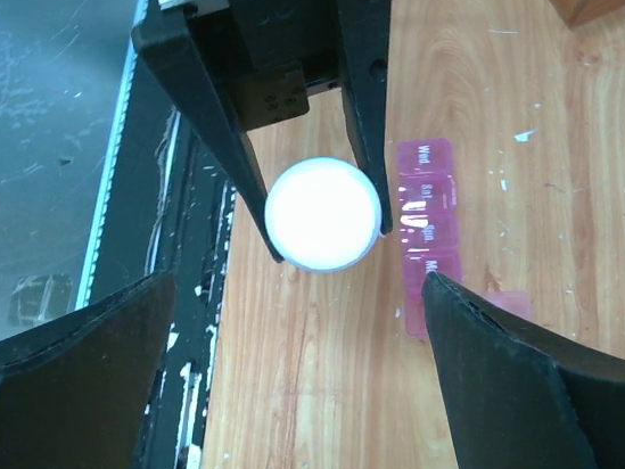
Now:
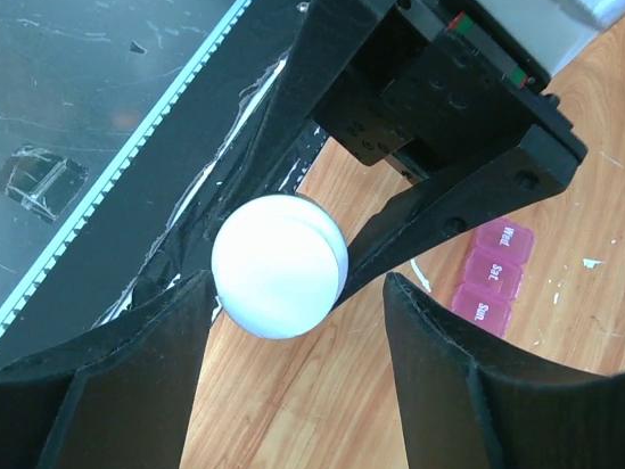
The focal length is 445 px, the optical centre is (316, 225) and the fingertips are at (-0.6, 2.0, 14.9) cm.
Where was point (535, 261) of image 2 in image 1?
[469, 160]
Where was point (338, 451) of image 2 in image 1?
[363, 409]
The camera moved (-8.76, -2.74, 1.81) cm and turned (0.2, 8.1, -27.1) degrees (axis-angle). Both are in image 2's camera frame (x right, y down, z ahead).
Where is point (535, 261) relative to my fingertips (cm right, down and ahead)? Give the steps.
Match in image 1: (469, 160)
Lens distortion: small
Without the rotation = (469, 160) rotated by (-0.2, -8.1, 27.1) degrees = (415, 224)
Parallax in x = 415 − 535 = -120 px
Pixels from centre = 415 − 316 = 99 px
Depth = (focal length × move right − pixels from centre × move ahead) ÷ parallax = (445 × (-8.76) − 99 × 1.81) ÷ (-120) = (-3898.2 − 179.19) ÷ (-120) = -4077.39 ÷ (-120) = 34.0 cm
Right of the camera ≈ 16.9 cm
Down from the camera ≈ 2.7 cm
From the fingertips = (right, down, depth) − fingertips = (16.9, 2.7, 34.0) − (-0.6, 2.0, 14.9) = (17.5, 0.7, 19.1) cm
If I closed now, would that point be between the fingertips? no
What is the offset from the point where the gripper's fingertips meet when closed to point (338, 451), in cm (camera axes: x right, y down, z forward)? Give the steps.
Match in image 1: (363, 409)
Lens distortion: small
Without the rotation = (363, 409) rotated by (-0.2, -8.1, 27.1) degrees = (212, 399)
Parallax in x = 212 − 338 = -126 px
Pixels from centre = 212 − 316 = -104 px
Depth = (focal length × move right − pixels from centre × move ahead) ÷ parallax = (445 × (-8.76) − (-104) × 1.81) ÷ (-126) = (-3898.2 − (-188.24)) ÷ (-126) = -3709.96 ÷ (-126) = 29.4 cm
Right of the camera ≈ 1.5 cm
Down from the camera ≈ 15.1 cm
From the fingertips = (right, down, depth) − fingertips = (1.5, 15.1, 29.4) − (-0.6, 2.0, 14.9) = (2.1, 13.1, 14.5) cm
If I closed now, would that point be between the fingertips? no
